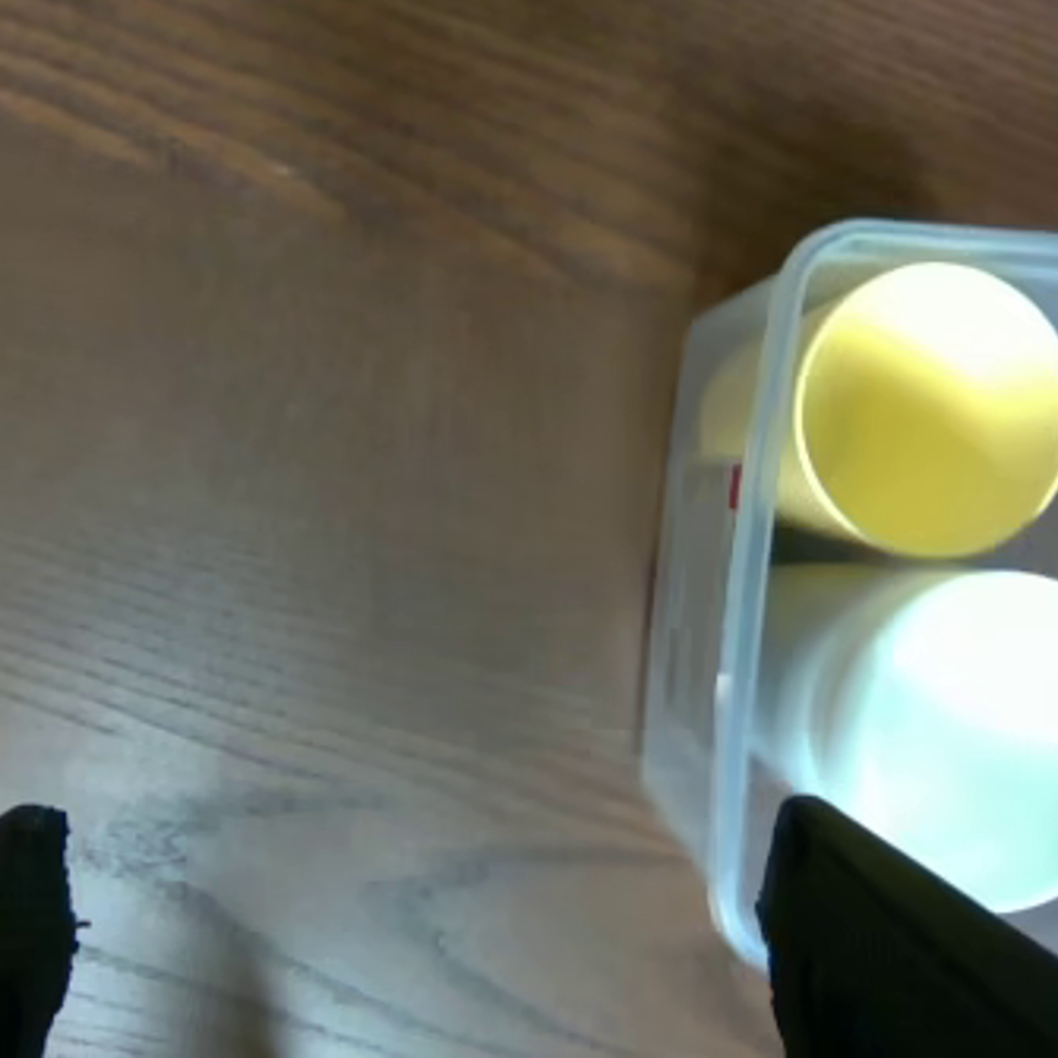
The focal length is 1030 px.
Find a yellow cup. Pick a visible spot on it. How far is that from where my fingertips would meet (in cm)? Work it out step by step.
Where the fingertips would meet: pixel (386, 854), depth ~ 9.5 cm
Yellow cup: pixel (933, 393), depth ~ 29.5 cm
Ahead = object depth - fingertip depth = 29.5 - 9.5 = 20.0 cm
Right of the fingertips ~ 15.6 cm
Down from the fingertips ~ -6.2 cm
Total distance = sqrt(ahead**2 + right**2 + down**2) = sqrt(20.0**2 + 15.6**2 + (-6.2)**2) = 26.1 cm
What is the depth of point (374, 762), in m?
0.343
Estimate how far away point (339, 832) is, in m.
0.344
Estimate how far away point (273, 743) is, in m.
0.340
